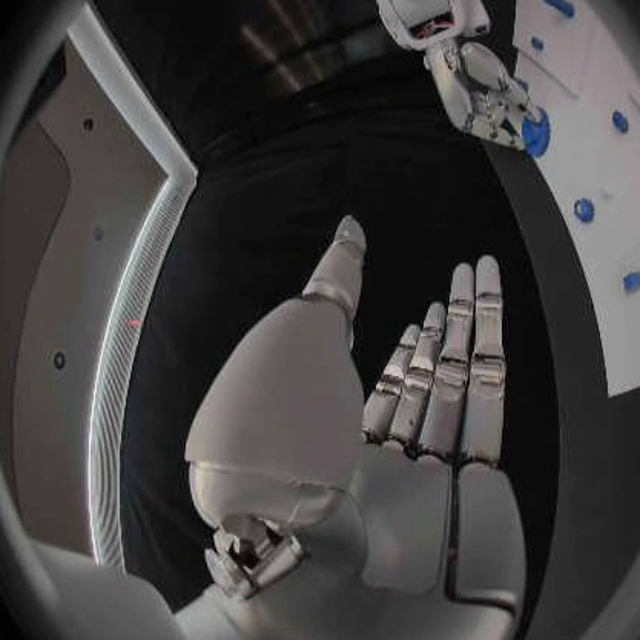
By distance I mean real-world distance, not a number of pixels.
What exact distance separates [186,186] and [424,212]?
160.2 centimetres

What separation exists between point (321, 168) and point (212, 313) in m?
0.76

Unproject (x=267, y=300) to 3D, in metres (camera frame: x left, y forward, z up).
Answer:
(0.199, 0.791, 0.061)

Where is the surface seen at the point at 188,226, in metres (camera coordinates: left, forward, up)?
(0.872, 1.179, 0.484)

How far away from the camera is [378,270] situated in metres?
0.68

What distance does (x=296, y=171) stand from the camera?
1007 millimetres

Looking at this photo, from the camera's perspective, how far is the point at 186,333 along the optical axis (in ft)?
2.88

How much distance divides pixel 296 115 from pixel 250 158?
37.7 cm

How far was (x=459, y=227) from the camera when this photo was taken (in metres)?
0.61

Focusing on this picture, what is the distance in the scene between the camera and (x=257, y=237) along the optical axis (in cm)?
92.1

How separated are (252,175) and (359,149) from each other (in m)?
0.64

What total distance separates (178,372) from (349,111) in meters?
1.52

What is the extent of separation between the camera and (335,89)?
97.9cm

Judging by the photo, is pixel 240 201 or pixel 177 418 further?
pixel 240 201

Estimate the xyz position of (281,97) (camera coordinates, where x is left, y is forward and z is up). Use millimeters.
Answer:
(272, 1034, 1119)

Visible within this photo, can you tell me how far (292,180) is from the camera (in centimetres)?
98.9

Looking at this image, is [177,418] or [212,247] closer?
[177,418]

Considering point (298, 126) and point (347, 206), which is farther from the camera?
point (298, 126)

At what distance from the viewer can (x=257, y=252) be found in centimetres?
89.0

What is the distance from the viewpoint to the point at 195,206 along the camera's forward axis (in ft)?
4.06

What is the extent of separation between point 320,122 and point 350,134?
0.947 ft
